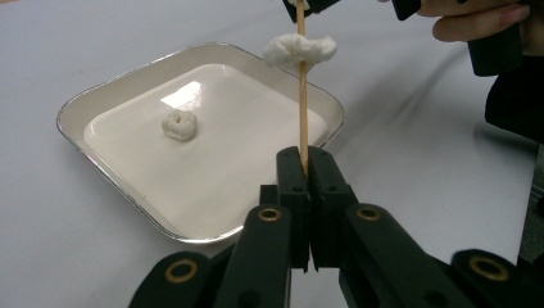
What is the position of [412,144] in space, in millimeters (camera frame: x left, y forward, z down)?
(-106, 211, -7)

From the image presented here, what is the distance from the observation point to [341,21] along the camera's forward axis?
351 millimetres

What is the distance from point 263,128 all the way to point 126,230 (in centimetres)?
10.8

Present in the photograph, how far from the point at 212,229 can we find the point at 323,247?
89 millimetres

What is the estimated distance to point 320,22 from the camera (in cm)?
34.4

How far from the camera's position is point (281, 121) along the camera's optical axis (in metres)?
0.211

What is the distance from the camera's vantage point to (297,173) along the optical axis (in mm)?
86

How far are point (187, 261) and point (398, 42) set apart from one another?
0.347m

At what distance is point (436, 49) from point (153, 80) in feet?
1.012

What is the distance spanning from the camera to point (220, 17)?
12.96 inches

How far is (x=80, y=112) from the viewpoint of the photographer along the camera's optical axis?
0.609 ft

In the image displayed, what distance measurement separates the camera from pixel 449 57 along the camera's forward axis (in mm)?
310

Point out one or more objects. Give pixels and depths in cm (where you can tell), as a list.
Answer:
- thin wooden skewer [303, 109]
- white square tray [102, 96]: 19.7 cm

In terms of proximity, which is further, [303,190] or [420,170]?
[420,170]

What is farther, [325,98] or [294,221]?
[325,98]

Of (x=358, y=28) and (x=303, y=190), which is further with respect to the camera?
(x=358, y=28)

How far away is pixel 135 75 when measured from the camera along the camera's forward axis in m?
0.210

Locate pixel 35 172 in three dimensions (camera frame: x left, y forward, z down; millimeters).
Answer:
(142, 166, 11)
